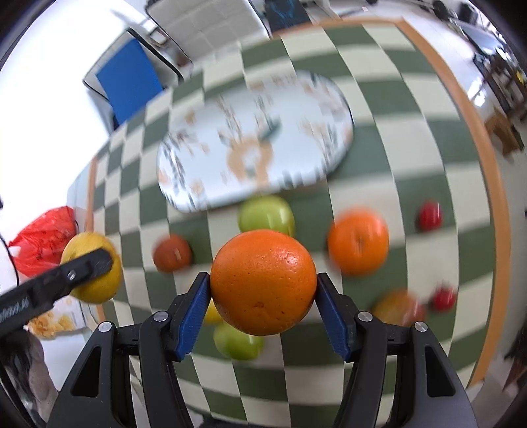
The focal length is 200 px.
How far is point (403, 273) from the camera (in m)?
0.19
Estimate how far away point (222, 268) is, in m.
0.11
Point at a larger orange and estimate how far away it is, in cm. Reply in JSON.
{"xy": [262, 274], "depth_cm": 9.9}
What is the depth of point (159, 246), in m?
0.25
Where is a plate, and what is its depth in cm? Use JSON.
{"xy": [280, 132], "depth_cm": 24.1}
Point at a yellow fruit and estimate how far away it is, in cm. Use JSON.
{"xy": [99, 290], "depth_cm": 11.1}
